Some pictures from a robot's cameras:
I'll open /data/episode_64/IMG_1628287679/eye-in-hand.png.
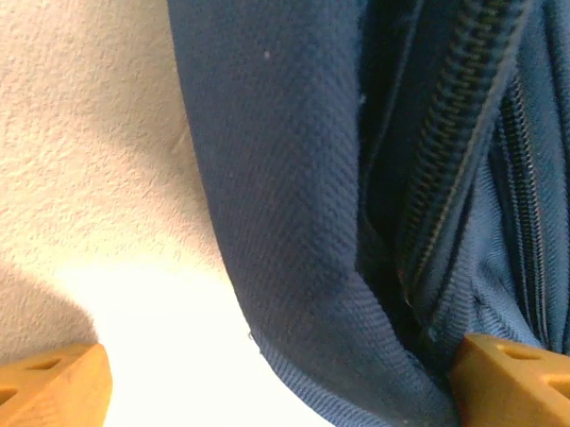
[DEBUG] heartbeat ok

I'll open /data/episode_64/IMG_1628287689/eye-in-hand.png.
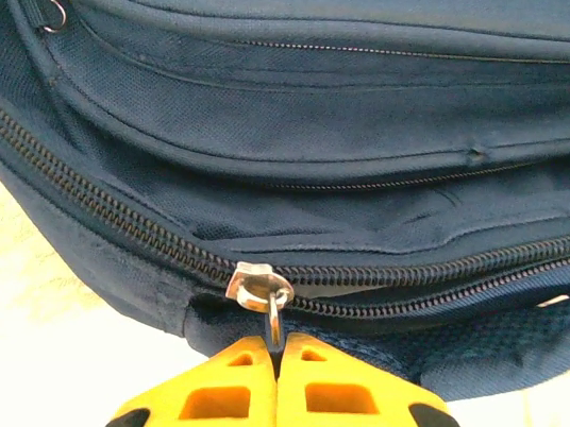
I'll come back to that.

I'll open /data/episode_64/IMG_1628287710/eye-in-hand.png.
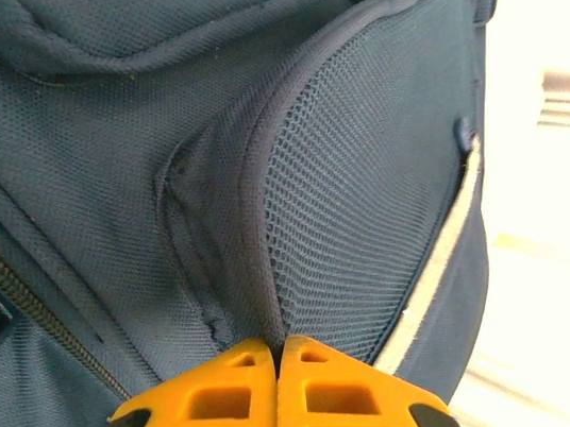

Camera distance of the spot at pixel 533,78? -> 61.5 cm.
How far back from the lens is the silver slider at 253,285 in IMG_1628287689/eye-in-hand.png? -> 9.3 cm.
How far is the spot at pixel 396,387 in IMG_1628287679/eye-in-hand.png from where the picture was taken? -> 7.7 cm.
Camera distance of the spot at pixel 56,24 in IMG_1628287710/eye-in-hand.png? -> 7.7 cm.
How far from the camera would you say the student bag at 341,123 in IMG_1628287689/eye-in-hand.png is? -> 13.1 cm.
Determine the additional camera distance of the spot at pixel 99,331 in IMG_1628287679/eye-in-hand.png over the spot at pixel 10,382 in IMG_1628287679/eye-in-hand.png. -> 2.3 cm.
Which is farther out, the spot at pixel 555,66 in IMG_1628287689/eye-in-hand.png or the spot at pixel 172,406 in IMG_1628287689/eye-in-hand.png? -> The spot at pixel 555,66 in IMG_1628287689/eye-in-hand.png.
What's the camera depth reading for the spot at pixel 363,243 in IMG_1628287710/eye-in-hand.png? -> 13.4 cm.
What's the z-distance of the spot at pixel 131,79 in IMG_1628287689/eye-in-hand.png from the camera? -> 11.8 cm.
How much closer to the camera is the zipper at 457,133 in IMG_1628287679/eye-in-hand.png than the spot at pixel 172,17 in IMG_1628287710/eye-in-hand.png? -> 2.3 cm.
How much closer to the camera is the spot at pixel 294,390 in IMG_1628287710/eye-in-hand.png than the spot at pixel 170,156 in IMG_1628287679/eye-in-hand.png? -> 2.5 cm.
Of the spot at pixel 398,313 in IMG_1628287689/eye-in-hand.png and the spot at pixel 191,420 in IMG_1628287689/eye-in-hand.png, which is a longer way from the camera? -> The spot at pixel 398,313 in IMG_1628287689/eye-in-hand.png.
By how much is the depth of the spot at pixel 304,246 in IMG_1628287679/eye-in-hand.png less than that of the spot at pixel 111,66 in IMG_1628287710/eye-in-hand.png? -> 2.0 cm.
